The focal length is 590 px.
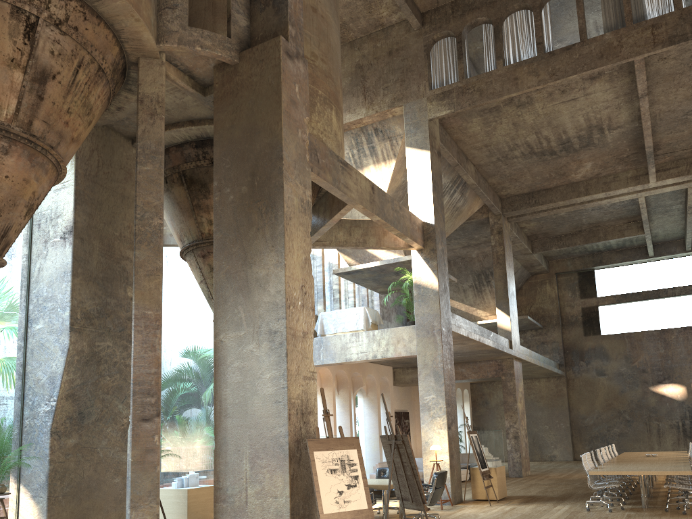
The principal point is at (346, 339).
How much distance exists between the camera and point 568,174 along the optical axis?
18632 millimetres

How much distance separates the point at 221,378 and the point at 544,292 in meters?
24.0

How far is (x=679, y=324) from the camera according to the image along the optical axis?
50.7 m

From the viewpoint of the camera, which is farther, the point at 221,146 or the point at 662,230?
the point at 662,230

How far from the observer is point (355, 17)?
569 inches

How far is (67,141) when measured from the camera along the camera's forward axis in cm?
705

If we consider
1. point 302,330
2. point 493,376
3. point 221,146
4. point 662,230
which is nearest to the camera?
point 302,330

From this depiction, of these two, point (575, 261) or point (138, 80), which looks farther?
point (575, 261)

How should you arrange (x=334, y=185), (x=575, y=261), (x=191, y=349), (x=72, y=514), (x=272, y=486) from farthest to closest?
1. (x=191, y=349)
2. (x=575, y=261)
3. (x=334, y=185)
4. (x=72, y=514)
5. (x=272, y=486)

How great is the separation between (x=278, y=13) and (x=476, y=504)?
9846mm

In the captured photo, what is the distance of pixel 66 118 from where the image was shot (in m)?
6.85

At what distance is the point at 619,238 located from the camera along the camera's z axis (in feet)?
77.0

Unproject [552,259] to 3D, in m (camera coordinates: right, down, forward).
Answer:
(9.77, -3.78, 28.10)

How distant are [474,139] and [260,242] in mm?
10977

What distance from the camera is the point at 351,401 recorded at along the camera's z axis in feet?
59.2

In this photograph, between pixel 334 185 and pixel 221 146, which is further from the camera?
pixel 334 185

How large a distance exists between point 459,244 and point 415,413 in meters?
6.88

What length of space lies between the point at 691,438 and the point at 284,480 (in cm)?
2400

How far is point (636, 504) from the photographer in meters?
11.7

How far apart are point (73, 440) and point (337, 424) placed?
10.2m

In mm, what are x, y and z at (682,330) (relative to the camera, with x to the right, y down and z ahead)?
(14493, -418, 25601)

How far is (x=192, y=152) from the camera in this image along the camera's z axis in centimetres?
966

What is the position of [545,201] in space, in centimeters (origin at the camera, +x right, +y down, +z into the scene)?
(661, -459, 1965)
